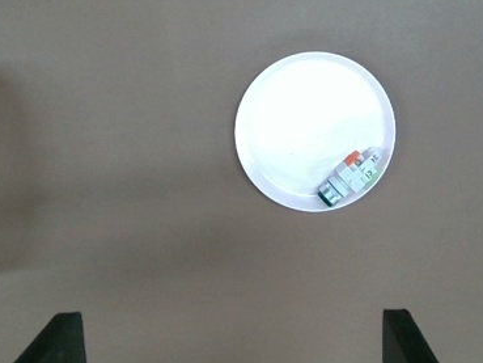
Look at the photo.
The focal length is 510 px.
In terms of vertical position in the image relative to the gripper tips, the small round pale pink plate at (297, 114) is further up.
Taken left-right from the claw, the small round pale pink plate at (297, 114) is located 5 cm to the right.
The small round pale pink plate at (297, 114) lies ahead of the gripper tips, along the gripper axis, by 44 cm.
